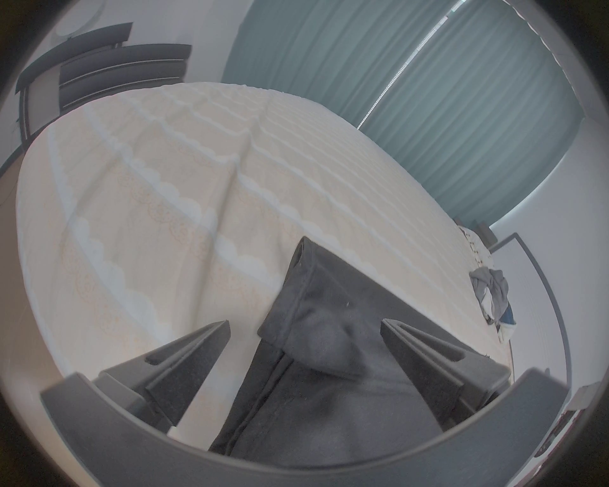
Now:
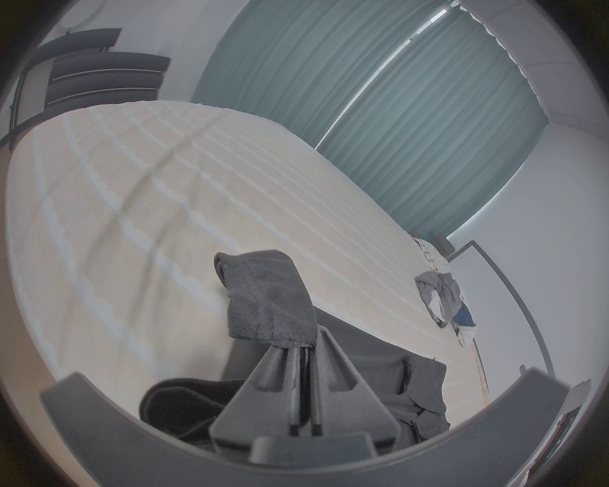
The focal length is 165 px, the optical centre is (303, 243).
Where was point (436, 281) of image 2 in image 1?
[489, 278]
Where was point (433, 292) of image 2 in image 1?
[486, 289]
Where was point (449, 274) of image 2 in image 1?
[500, 271]
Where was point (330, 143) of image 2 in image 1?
[373, 123]
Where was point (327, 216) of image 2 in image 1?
[402, 211]
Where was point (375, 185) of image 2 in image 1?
[420, 168]
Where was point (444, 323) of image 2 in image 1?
[492, 321]
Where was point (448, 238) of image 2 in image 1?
[491, 227]
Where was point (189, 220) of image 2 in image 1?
[306, 235]
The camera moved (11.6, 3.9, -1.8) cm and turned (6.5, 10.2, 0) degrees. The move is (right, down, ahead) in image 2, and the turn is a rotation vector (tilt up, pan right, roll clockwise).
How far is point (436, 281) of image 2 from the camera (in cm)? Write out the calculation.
In image 1: (489, 278)
Lens distortion: too large to triangulate
Depth ~ 54.5 cm
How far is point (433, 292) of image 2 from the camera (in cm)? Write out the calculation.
In image 1: (486, 289)
Lens distortion: too large to triangulate
Depth ~ 51.6 cm
